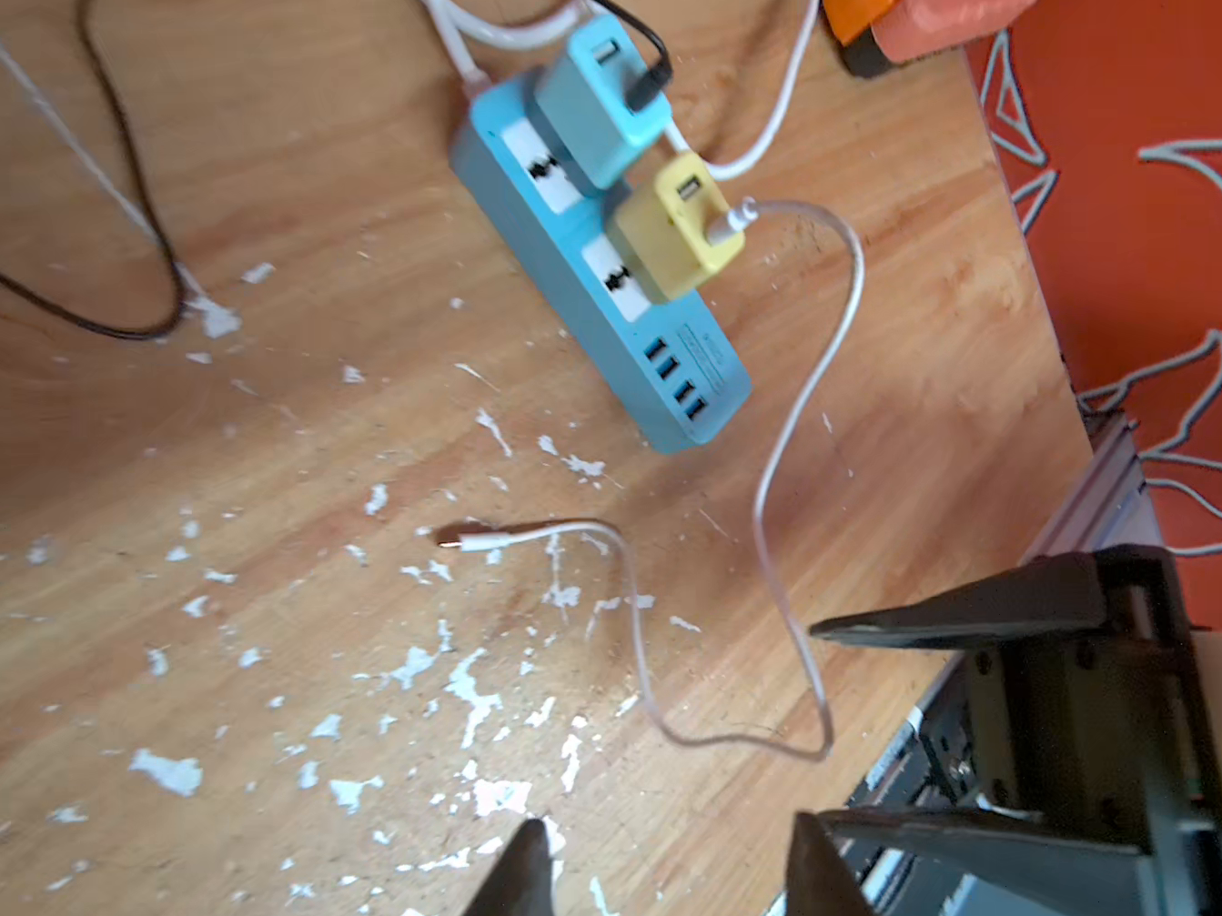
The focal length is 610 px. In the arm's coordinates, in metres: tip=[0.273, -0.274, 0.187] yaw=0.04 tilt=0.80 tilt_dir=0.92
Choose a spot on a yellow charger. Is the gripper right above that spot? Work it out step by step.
Yellow charger: at (661, 223)
Where the gripper would land: (420, 684)
Offset right in the picture: about 0.066 m
Offset up in the picture: about 0.164 m
Picture right, in the arm's axes = (cos(yaw), sin(yaw)) = (cos(0.04), sin(0.04)) = (0.999, 0.040)
Picture up, in the arm's axes = (-sin(yaw), cos(yaw)) = (-0.040, 0.999)
Move = offset right * picture right + offset up * picture up = 0.066 * (0.999, 0.040) + 0.164 * (-0.040, 0.999) = (0.059, 0.166) m
New position = tip + move = (0.273, -0.274) + (0.059, 0.166) = (0.332, -0.108) m
Distance to move = sqrt(0.059^2 + 0.166^2) = 0.176 m
Lined up (within 0.02 m)? 0.176 >= 0.02, so no
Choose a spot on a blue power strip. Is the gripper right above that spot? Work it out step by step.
Blue power strip: at (661, 351)
Where the gripper would land: (420, 684)
Offset right in the picture: about 0.088 m
Offset up in the picture: about 0.131 m
Picture right, in the arm's axes = (cos(yaw), sin(yaw)) = (cos(0.04), sin(0.04)) = (0.999, 0.040)
Picture up, in the arm's axes = (-sin(yaw), cos(yaw)) = (-0.040, 0.999)
Move = offset right * picture right + offset up * picture up = 0.088 * (0.999, 0.040) + 0.131 * (-0.040, 0.999) = (0.083, 0.134) m
New position = tip + move = (0.273, -0.274) + (0.083, 0.134) = (0.356, -0.140) m
Distance to move = sqrt(0.083^2 + 0.134^2) = 0.158 m
Lined up (within 0.02 m)? 0.158 >= 0.02, so no
